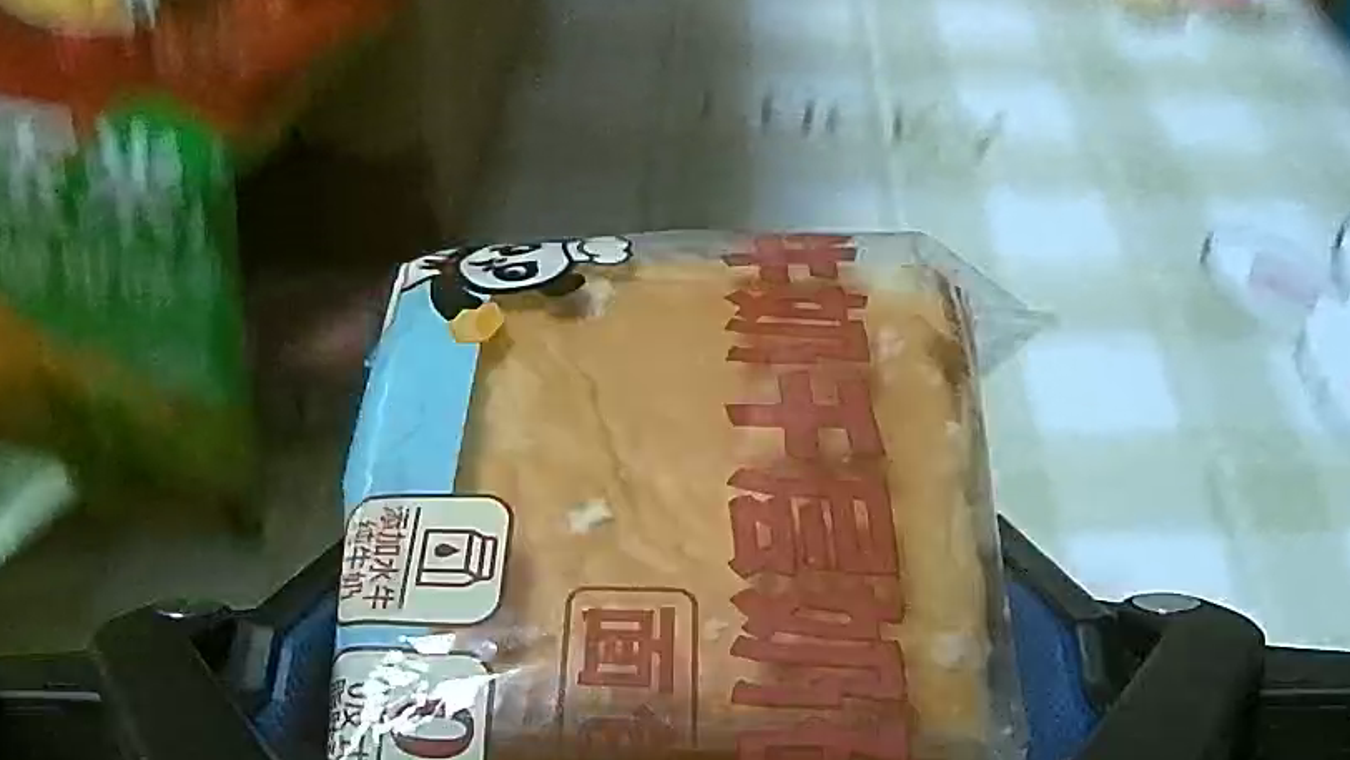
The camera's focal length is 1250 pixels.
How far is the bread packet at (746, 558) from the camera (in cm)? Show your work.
Actual size ≈ 6.4 cm
Edge pixels: (343, 560), (998, 557)
Apparent size = √((998 − 343)² + (560 − 557)²) = 655 px
Distance from the camera = focal length × actual size / apparent size = 1250 × 6.4 / 655 = 12.2 cm
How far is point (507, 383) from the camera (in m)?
0.132
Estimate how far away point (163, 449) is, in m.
0.224
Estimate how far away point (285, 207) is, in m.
0.302
